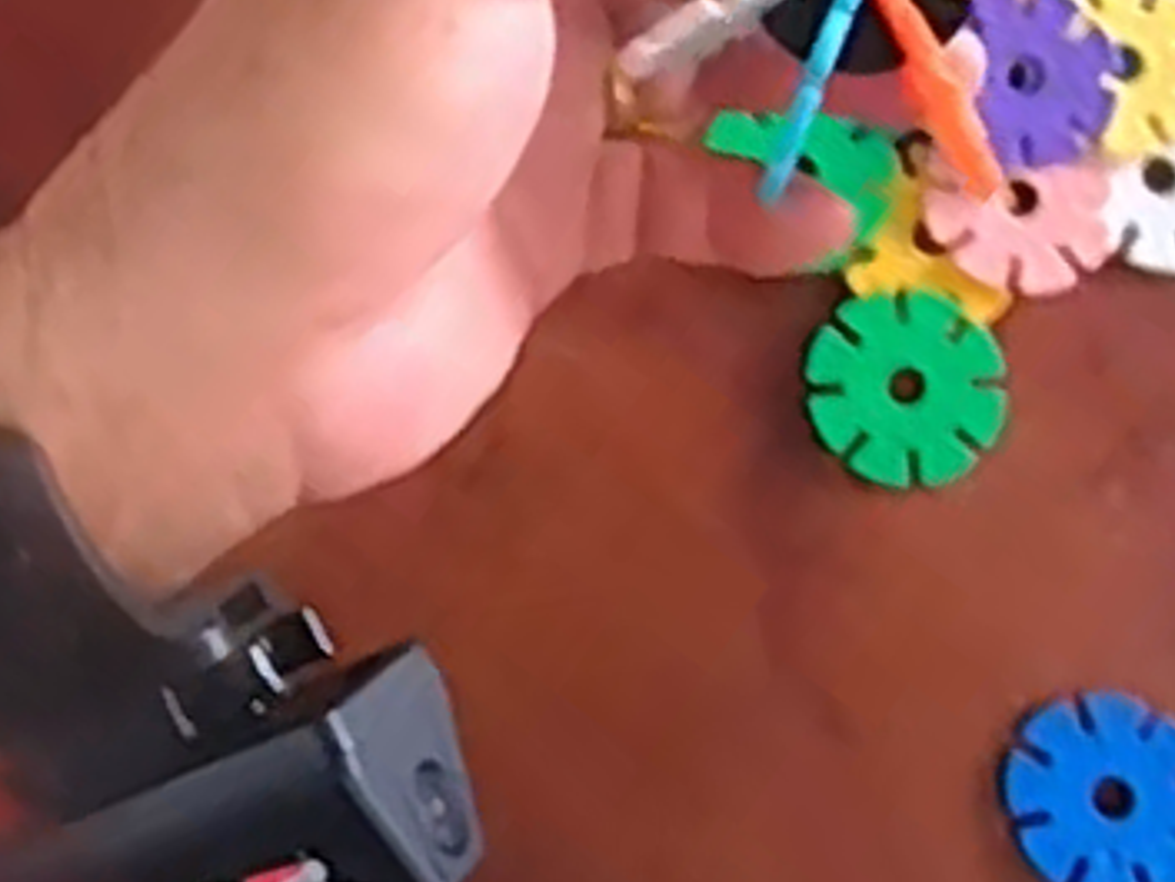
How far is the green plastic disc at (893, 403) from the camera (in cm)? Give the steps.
Endpoints: (801, 391), (1008, 391)
Actual span ≈ 3.4 cm
Span in pixels = 1008 - 801 = 207 px
Focal length ≈ 1950 px
Distance from the camera = focal length × actual span / span in pixels = 1950 × 3.4 / 207 = 32.0 cm
